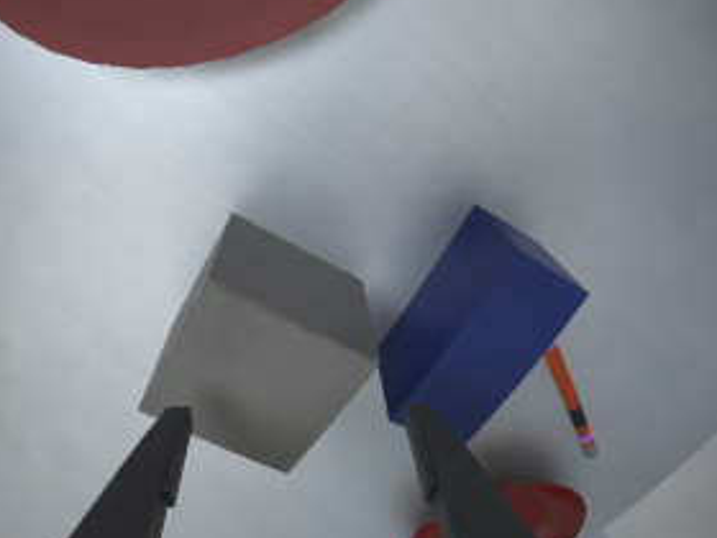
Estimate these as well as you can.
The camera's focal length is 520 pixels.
the block at column 477, row 324 sideways distance from gripper: 62 millimetres to the right
pre-approach end effector alignment for the block at column 265, row 347: 10 millimetres to the left; 13 millimetres up
gripper-frame in-plane gripper move to the pen: 141 millimetres to the right; 59 millimetres down
the pen forward separation from the jaw tips along the gripper's pointing direction: 66 millimetres
